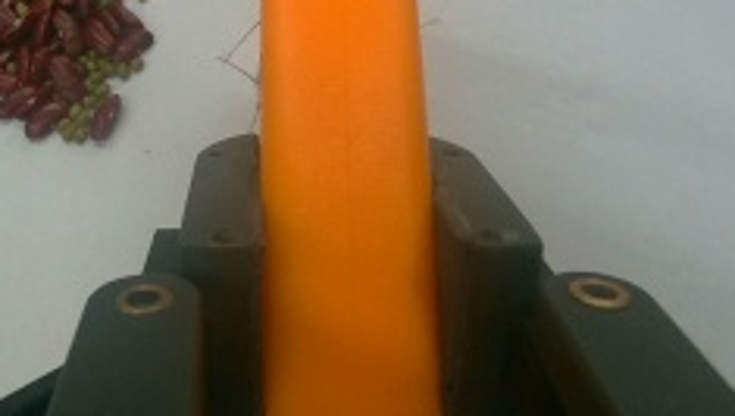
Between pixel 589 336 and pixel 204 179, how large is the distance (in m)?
0.051

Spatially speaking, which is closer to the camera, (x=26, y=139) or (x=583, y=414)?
(x=583, y=414)

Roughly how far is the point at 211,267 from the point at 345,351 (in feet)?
0.062

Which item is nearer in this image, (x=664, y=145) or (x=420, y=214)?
(x=420, y=214)

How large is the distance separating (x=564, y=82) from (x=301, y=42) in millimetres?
145

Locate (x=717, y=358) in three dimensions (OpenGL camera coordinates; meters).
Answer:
(0.081, -0.035, -0.171)

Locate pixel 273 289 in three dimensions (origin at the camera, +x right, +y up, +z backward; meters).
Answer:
(-0.011, -0.010, -0.080)

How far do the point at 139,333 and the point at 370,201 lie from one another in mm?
31

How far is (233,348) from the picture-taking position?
7.5 cm

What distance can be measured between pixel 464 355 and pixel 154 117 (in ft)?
0.512

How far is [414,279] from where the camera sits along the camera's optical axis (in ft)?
0.271

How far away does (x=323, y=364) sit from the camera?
79mm

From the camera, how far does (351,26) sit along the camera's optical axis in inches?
3.20

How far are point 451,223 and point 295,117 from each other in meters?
0.022

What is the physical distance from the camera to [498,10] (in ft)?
0.729

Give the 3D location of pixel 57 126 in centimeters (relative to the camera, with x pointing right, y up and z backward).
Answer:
(-9.8, 2.6, -20.5)

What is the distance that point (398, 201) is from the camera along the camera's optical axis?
0.082m

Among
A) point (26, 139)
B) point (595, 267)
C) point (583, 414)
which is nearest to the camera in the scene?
point (583, 414)

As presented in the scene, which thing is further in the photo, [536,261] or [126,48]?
[126,48]

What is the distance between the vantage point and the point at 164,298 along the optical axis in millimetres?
71

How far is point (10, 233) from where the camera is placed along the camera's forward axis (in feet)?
0.623

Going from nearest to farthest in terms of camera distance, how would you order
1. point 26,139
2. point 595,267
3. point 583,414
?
point 583,414, point 595,267, point 26,139

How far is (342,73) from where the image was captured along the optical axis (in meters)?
0.080
